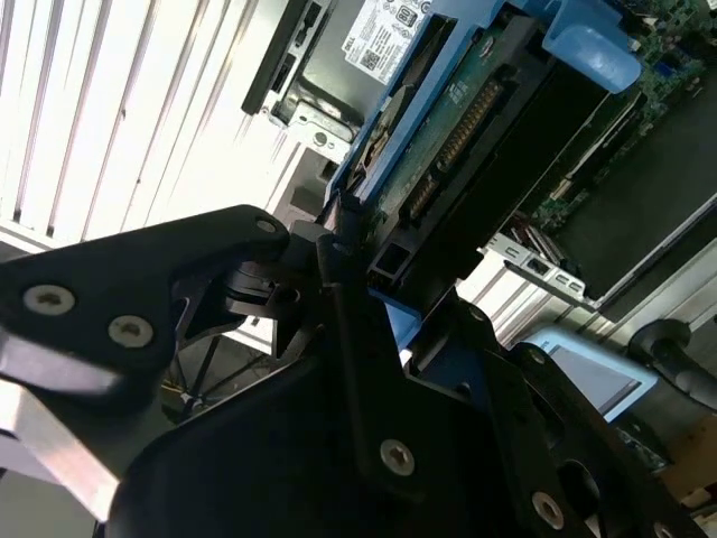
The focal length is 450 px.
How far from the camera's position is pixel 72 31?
43.3 centimetres

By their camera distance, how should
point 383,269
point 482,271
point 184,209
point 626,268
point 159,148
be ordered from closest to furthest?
point 383,269 → point 626,268 → point 159,148 → point 184,209 → point 482,271

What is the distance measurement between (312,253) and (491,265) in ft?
1.594

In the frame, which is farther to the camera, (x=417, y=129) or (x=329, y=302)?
(x=417, y=129)

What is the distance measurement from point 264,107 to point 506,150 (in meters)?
0.236

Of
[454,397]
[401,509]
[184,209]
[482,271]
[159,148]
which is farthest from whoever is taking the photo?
[482,271]

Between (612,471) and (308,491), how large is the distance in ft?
0.221

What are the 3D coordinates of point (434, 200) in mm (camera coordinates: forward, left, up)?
(115, -20, 17)

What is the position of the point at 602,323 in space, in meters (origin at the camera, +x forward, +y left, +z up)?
(0.614, -0.342, -0.079)

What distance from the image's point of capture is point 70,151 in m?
0.497

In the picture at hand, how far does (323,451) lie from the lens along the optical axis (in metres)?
0.068

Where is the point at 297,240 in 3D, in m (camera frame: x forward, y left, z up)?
(0.117, 0.015, 0.007)

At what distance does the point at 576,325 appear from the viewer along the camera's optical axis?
0.618 m

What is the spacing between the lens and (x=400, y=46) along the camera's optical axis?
29.2 centimetres

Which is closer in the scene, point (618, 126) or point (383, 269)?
point (383, 269)

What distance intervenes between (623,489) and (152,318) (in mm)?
93

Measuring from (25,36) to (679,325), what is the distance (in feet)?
2.803

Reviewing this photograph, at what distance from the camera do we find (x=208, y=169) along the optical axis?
1.662 feet

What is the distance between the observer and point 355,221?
0.141 meters

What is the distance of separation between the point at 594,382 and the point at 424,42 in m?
0.622

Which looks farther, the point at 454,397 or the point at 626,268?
the point at 626,268

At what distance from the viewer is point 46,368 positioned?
0.061 m

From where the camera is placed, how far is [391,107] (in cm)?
17.3
